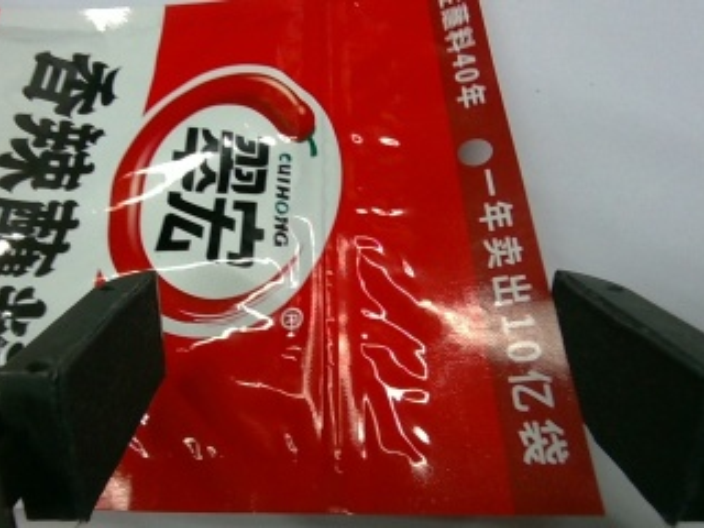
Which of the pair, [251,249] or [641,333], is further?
[251,249]

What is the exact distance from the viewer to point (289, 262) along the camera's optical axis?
114 mm

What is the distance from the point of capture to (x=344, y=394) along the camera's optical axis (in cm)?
9.9

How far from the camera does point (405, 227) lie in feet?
0.38

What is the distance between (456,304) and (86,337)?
7.2 cm

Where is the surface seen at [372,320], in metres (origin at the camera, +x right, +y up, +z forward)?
(0.004, -0.012, 0.106)

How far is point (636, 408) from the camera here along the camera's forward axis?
0.242ft

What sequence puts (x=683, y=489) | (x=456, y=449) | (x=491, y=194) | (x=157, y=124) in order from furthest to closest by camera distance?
(x=157, y=124) > (x=491, y=194) > (x=456, y=449) > (x=683, y=489)

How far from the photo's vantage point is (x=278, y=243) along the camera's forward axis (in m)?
0.12

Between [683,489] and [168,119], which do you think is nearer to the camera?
[683,489]

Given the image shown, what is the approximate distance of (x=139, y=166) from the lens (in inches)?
5.06

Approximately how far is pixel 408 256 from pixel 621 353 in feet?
0.16

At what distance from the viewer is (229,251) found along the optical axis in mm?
115

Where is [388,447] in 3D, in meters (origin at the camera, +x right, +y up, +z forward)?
(0.007, -0.036, 0.093)

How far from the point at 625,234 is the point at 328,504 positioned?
93 mm

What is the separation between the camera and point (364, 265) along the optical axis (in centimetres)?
11.2

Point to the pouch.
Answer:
[287, 273]

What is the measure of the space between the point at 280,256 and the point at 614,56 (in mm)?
116
